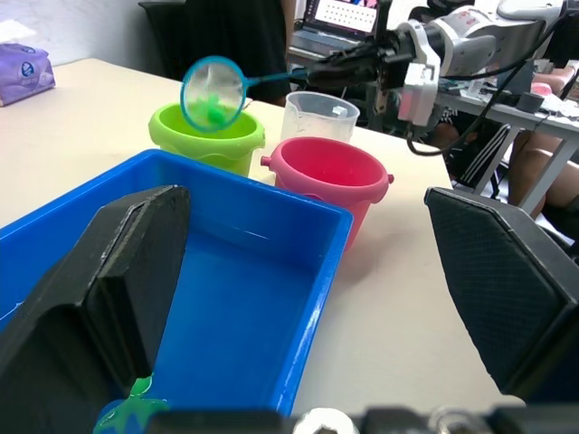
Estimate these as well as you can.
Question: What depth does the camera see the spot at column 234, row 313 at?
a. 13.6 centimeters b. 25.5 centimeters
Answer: b. 25.5 centimeters

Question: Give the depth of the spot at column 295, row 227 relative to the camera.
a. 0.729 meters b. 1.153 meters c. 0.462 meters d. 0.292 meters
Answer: d. 0.292 meters

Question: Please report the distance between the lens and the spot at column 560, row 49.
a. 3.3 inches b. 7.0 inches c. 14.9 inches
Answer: c. 14.9 inches

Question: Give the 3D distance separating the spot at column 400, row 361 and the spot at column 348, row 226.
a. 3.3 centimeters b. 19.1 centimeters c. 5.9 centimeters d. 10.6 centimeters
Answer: d. 10.6 centimeters

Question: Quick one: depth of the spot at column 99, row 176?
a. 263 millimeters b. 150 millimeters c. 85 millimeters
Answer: a. 263 millimeters

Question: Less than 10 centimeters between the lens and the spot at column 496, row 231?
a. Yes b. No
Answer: a. Yes

